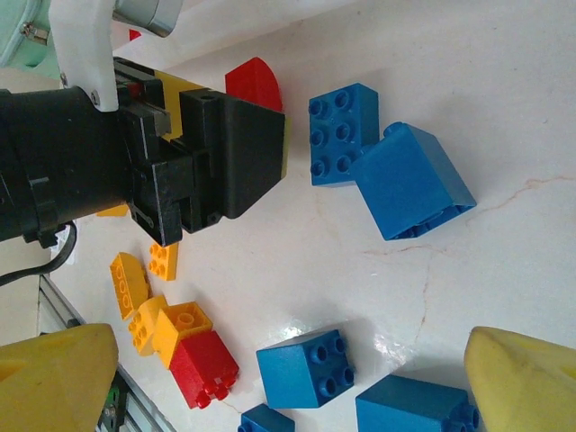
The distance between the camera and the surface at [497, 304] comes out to 14.6 centimeters.
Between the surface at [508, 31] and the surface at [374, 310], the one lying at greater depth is the surface at [374, 310].
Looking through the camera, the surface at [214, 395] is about 26.0 centimeters away.
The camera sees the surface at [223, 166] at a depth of 16.5 centimeters.
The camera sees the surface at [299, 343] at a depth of 18.2 centimeters.
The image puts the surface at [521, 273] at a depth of 14.0 centimeters.
